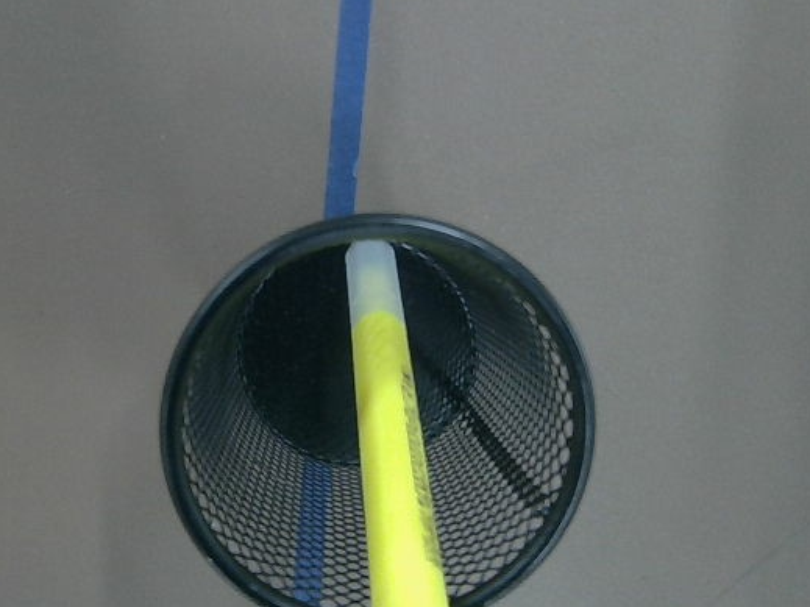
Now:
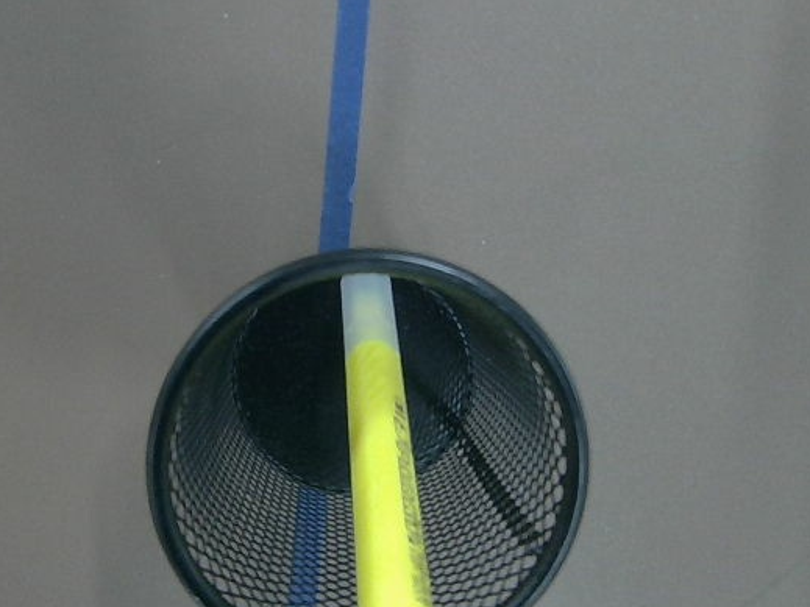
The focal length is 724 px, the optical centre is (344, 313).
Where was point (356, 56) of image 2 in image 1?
[360, 31]
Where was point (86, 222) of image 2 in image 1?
[91, 198]
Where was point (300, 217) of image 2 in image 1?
[304, 192]
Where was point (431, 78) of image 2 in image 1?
[435, 52]
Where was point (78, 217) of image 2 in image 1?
[83, 193]
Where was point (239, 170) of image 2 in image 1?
[243, 145]
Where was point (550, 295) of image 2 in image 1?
[553, 269]
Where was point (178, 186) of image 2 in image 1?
[183, 161]
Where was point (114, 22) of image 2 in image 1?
out of view
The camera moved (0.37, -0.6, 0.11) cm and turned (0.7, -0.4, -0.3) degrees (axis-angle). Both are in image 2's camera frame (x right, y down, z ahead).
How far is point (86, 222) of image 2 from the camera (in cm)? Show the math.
Match in image 1: (91, 198)
Lens distortion: small
Without the rotation = (91, 198) rotated by (-0.7, 0.4, 0.3) degrees = (98, 206)
Disparity in y = 206 - 222 = -16 px
Pixels from centre = 206 - 313 = -107 px
Depth = (focal length * move down - pixels from centre * move ahead) / disparity = (724 * (-0.6) - (-107) * 0.11) / (-16) = (-434.4 - (-11.77)) / (-16) = -422.63 / (-16) = 26.4 cm
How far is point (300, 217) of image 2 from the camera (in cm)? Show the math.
Match in image 1: (304, 192)
Lens distortion: small
Without the rotation = (304, 192) rotated by (-0.7, 0.4, 0.3) degrees = (310, 201)
Disparity in y = 201 - 217 = -16 px
Pixels from centre = 201 - 313 = -112 px
Depth = (focal length * move down - pixels from centre * move ahead) / disparity = (724 * (-0.6) - (-112) * 0.11) / (-16) = (-434.4 - (-12.32)) / (-16) = -422.08 / (-16) = 26.4 cm
